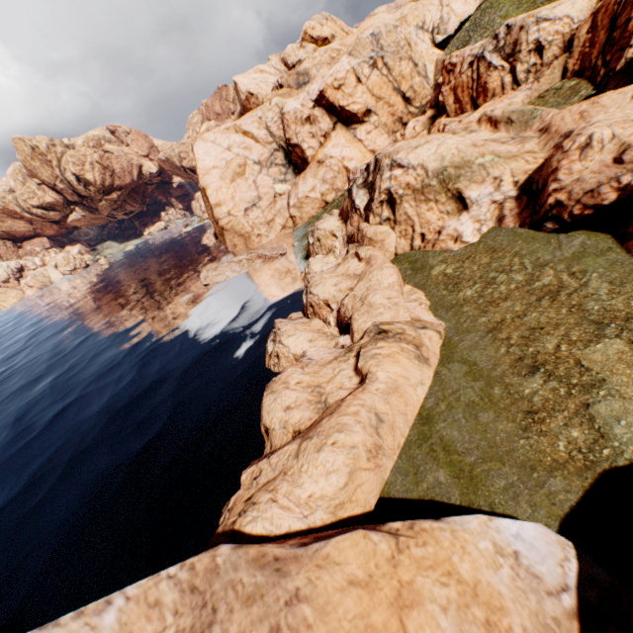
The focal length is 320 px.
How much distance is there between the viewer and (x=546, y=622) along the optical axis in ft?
22.6

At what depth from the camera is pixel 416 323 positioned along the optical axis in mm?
16891

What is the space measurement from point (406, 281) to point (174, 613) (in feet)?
67.5

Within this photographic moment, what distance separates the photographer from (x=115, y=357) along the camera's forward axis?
3619 cm

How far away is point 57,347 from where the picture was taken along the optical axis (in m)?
47.8

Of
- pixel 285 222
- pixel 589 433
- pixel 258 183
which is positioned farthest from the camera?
pixel 258 183

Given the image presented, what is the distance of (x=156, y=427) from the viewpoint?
22422 millimetres

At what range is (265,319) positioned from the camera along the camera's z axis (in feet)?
100.0

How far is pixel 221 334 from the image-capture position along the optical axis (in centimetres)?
3123

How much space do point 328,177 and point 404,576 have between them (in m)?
53.1

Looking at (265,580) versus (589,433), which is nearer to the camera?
(265,580)

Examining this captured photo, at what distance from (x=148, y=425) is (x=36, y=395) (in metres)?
22.9

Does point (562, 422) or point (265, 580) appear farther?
point (562, 422)

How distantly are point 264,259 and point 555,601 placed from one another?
42.6 m

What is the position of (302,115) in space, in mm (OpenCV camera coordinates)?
(-2496, -35036, 55094)

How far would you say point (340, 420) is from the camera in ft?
34.7

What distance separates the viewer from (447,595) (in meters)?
6.98

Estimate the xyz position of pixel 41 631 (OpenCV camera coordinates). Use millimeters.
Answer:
(-5980, 6839, 6871)

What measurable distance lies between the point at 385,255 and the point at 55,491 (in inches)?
1130

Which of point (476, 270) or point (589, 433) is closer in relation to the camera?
point (589, 433)

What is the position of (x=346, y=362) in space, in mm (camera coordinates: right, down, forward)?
(1459, 2224, 15305)

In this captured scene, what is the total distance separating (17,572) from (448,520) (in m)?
22.1

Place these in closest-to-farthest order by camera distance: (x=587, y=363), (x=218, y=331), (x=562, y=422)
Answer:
(x=562, y=422)
(x=587, y=363)
(x=218, y=331)
